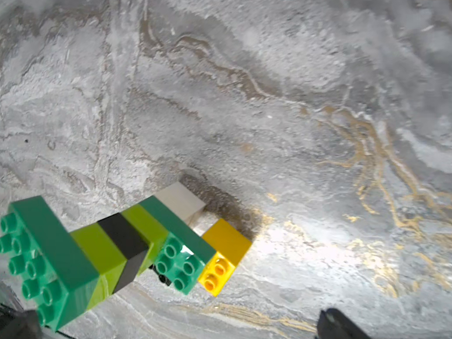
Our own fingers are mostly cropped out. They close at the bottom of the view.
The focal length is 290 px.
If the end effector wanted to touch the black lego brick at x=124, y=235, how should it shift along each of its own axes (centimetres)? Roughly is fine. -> The gripper should go 4 centimeters to the left, 3 centimeters down and 8 centimeters forward.
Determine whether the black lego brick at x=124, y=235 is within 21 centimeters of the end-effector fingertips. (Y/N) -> Y
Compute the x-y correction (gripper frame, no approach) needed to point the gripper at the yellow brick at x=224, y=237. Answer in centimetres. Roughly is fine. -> To line the gripper up with the yellow brick at x=224, y=237 in its own frame, it should move 3 centimeters to the right and 6 centimeters down.
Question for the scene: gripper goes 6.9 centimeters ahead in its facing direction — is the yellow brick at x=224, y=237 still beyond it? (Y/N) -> Y
